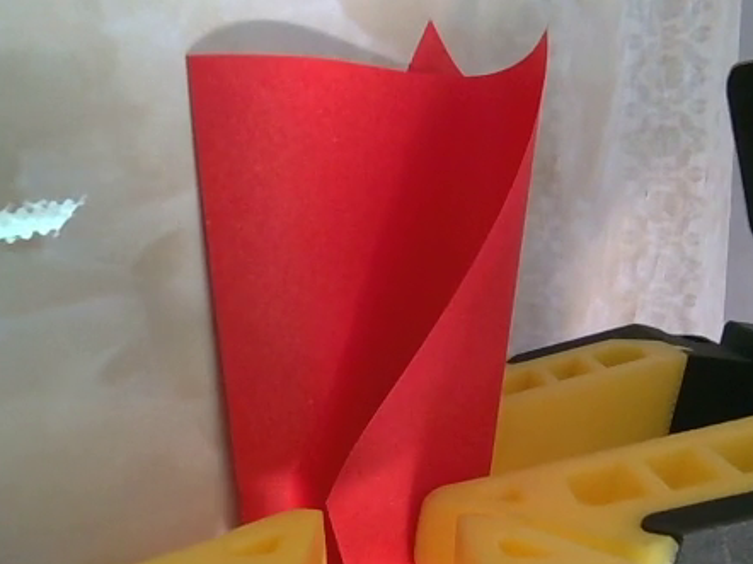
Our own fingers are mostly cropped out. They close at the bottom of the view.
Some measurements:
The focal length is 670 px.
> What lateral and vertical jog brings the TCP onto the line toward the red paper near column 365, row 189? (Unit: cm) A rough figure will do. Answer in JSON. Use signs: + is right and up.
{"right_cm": 0, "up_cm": 4}
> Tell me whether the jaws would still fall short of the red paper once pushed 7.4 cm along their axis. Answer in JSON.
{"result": false}
